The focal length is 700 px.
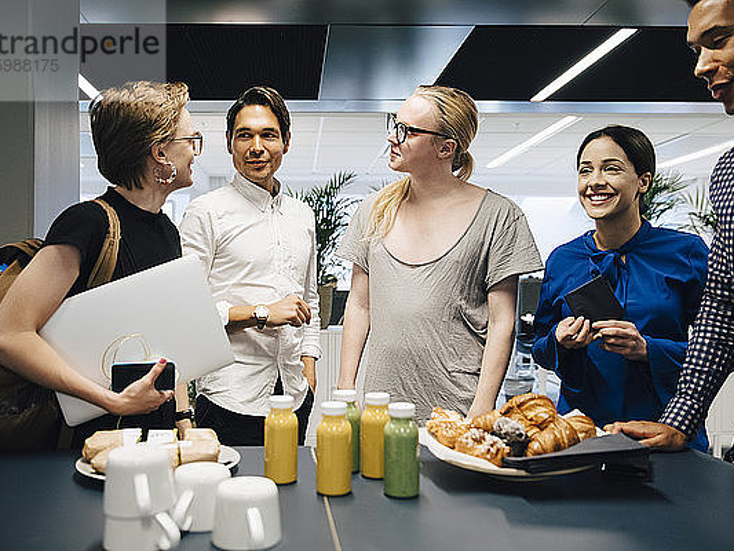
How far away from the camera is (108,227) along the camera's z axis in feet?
4.89

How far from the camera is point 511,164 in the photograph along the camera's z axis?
10.5m

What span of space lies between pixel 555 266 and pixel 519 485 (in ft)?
3.28

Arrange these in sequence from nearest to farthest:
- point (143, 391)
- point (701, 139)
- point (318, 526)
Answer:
point (318, 526) → point (143, 391) → point (701, 139)

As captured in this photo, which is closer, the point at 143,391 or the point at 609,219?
the point at 143,391

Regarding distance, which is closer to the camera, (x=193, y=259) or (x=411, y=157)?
(x=193, y=259)

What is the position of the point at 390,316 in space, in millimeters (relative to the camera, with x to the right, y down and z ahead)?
(66, 114, 1960)

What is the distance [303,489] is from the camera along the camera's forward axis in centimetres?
119

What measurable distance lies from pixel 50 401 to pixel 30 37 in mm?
1530

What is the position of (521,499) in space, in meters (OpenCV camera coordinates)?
(0.25, 0.37, 1.14)

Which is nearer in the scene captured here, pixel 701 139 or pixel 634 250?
pixel 634 250

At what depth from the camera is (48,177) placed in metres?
2.55

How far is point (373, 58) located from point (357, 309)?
6.79 ft

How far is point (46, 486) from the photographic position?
1.19 metres

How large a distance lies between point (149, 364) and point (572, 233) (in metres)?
11.9

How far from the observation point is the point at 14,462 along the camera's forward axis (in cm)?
134

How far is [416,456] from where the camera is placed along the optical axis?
115cm

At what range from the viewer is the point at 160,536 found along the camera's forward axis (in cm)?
93

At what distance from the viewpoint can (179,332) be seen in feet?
4.56

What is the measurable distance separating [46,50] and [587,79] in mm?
3034

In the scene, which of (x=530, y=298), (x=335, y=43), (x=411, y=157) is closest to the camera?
(x=411, y=157)

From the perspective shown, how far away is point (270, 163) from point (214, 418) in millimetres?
811

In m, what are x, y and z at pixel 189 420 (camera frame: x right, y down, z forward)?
(-0.43, 0.35, 1.70)
